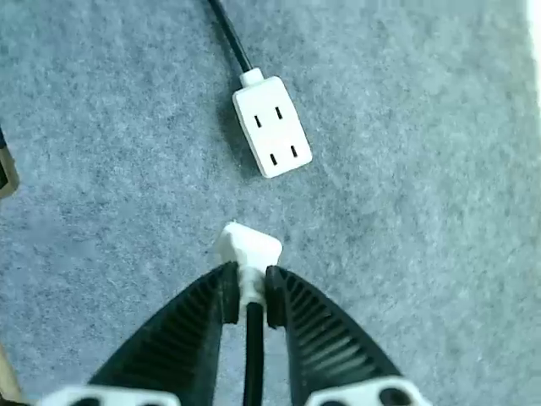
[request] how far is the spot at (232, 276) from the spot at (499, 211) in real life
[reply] 209 millimeters
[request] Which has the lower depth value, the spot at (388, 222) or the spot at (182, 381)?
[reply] The spot at (182, 381)
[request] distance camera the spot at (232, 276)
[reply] 121 millimeters
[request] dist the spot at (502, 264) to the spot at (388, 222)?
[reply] 92 millimeters
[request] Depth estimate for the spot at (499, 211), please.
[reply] 254 millimeters
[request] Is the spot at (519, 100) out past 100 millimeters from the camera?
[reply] Yes
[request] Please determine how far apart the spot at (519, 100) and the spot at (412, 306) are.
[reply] 149 millimeters
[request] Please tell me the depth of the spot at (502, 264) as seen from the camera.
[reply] 262 millimeters
